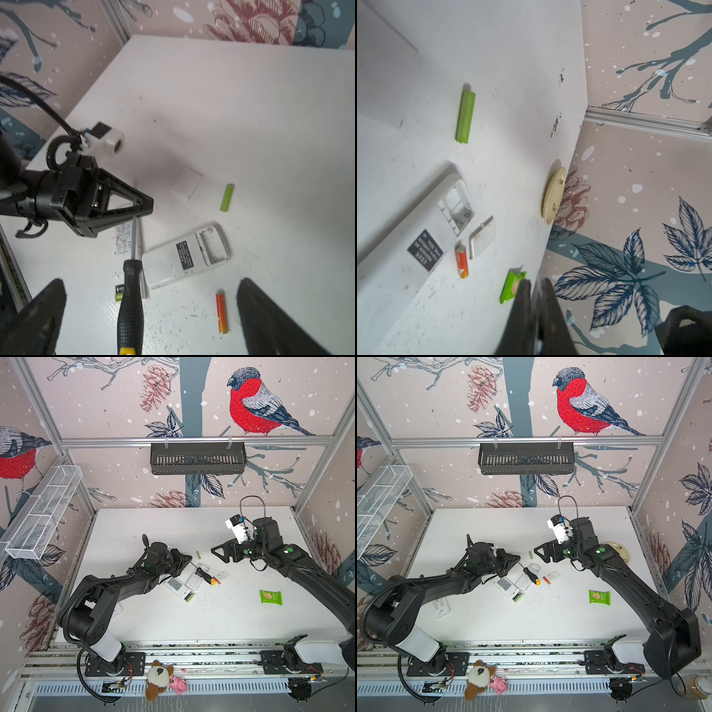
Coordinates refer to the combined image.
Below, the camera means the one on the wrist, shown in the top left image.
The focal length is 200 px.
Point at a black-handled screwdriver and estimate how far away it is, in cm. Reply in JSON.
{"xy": [130, 307], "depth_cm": 18.7}
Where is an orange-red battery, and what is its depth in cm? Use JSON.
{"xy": [221, 312], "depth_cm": 26.4}
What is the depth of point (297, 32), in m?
0.40
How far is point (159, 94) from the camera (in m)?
0.51
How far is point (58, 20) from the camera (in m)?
0.59
